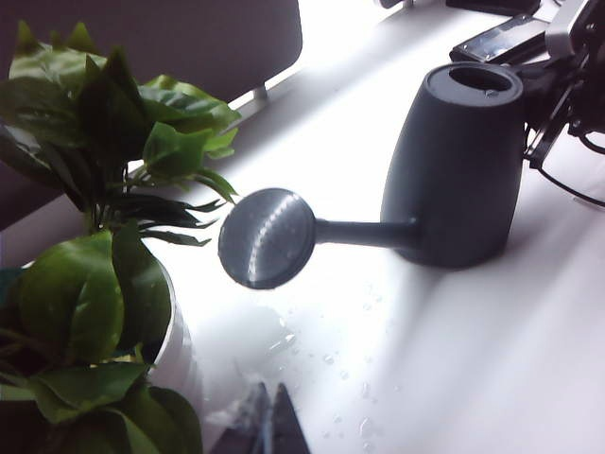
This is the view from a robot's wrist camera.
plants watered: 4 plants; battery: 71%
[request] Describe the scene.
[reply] A dark watering can with a round sprinkler head stands on a bright white surface, with drops of liquid scattered nearby. Leafy green plants are on the left, and dark equipment with cables is at the upper right. A grey panel runs along the back.
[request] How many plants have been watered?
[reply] 4 plants have been watered.
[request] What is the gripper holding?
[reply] Nothing that can be seen
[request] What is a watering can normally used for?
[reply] Watering plants
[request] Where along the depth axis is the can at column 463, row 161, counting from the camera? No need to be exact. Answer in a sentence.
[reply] The depth of the can at column 463, row 161 is 361 mm.
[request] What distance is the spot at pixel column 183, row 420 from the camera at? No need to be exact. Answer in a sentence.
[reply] Relative to the camera, the spot at pixel column 183, row 420 sits at a depth of 166 mm.
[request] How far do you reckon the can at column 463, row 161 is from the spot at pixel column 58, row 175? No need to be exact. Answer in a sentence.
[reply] Between the can at column 463, row 161 and the spot at pixel column 58, row 175, the distance is 306 mm.
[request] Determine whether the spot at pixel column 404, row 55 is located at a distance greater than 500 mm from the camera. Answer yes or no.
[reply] yes
